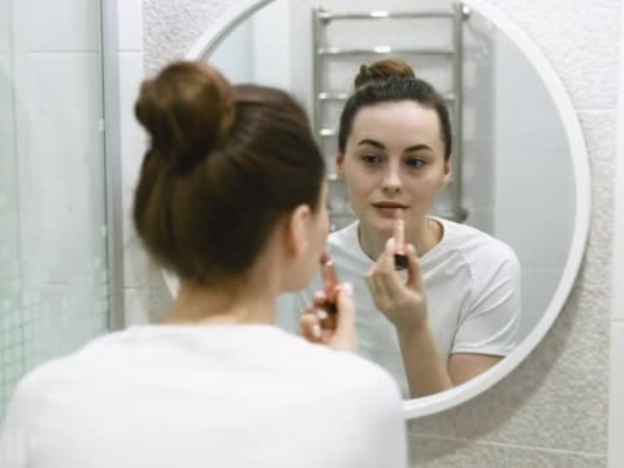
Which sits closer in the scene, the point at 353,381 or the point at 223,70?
the point at 353,381

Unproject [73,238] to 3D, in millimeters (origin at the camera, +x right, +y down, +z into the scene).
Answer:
(-351, 7, 1459)

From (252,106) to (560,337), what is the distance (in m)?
0.66

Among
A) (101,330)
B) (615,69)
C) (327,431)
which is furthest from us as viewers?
(101,330)

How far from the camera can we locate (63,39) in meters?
1.42

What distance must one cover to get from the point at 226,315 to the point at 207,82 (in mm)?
197

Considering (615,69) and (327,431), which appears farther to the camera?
(615,69)

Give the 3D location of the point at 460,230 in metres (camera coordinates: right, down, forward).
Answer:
(0.20, 0.00, 1.34)

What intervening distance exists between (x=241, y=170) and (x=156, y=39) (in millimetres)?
731

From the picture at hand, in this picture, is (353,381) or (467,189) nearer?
(353,381)

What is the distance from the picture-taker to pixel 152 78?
835 millimetres

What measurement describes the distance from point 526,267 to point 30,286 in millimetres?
672

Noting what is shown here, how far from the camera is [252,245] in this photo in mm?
840

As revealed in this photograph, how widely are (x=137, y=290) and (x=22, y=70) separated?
0.39 metres

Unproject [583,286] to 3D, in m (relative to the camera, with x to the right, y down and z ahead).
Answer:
(0.35, 0.07, 1.29)

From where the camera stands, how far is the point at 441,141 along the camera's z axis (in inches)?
52.1

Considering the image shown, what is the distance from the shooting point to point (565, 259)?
50.6 inches

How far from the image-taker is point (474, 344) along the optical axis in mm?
1350

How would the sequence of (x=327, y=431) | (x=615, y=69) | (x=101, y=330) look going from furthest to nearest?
1. (x=101, y=330)
2. (x=615, y=69)
3. (x=327, y=431)

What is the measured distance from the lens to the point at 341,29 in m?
1.35

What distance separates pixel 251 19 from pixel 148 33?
169mm

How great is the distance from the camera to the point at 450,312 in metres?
1.36

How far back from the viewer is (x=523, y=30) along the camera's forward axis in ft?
4.20
